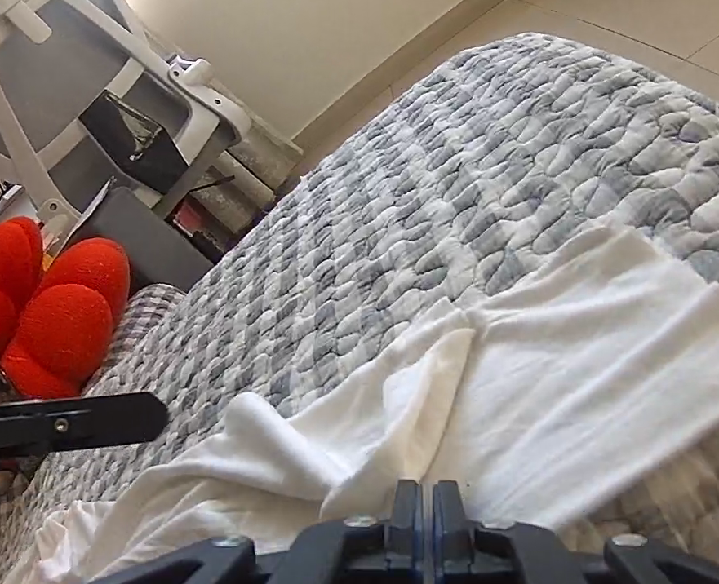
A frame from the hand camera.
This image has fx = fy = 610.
The white T-shirt near (592,379) appears at a camera distance of six inches.
Seen from the camera, the surface at (257,249) lies at a depth of twenty inches.
The picture puts the surface at (24,107) at a depth of forty-three inches.
From the viewpoint of this photo, the surface at (564,179) is ten inches away.
Measured in 3D, the distance from the surface at (464,11) to the white T-shirt near (592,379) is ninety-two inches.
The range from the camera to the surface at (215,87) is fifty-eight inches.
